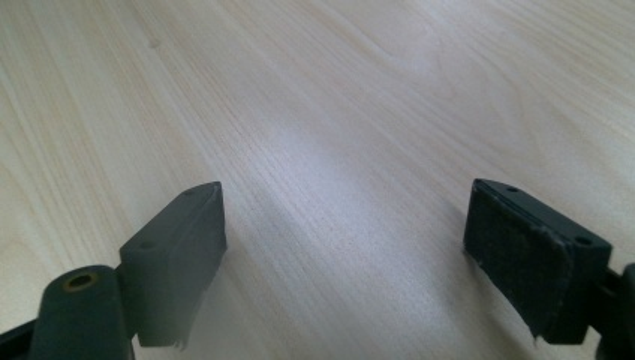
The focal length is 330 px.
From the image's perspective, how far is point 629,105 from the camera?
124mm

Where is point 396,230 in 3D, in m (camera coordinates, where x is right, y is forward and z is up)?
(0.026, 0.107, -0.017)

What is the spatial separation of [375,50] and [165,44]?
99 mm

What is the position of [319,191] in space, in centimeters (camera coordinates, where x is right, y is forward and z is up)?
(0.1, 11.5, -0.4)

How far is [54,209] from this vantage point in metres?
0.117

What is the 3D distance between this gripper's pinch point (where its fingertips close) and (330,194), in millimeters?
5

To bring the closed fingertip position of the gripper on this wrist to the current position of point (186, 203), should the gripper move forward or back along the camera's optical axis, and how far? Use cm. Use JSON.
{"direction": "back", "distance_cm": 3.3}

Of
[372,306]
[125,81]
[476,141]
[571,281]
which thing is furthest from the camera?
[125,81]

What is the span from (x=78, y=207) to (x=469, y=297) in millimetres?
136

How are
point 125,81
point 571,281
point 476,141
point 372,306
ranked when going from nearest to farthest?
point 571,281 → point 372,306 → point 476,141 → point 125,81

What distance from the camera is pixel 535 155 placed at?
0.383 feet

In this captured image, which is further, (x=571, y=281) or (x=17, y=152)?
(x=17, y=152)

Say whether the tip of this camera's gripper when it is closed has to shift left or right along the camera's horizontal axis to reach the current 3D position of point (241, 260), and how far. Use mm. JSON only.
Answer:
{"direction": "left", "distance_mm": 33}

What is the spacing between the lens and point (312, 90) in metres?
0.136

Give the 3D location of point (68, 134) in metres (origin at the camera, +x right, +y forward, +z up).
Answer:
(-0.102, 0.133, 0.019)

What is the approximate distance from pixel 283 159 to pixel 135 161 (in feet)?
0.189

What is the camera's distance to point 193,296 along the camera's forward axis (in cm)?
7.3

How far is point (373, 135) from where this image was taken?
0.408ft

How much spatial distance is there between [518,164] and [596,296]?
0.065 m

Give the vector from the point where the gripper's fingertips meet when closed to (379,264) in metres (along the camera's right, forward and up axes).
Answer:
(0.011, -0.010, -0.020)

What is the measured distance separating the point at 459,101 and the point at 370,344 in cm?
9.6

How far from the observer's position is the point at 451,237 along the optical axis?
0.105m

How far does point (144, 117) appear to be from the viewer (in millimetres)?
134

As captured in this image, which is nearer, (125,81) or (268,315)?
(268,315)

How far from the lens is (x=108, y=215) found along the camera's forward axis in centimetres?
11.5

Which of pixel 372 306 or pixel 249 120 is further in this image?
pixel 249 120

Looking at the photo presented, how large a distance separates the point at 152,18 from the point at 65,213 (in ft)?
0.346
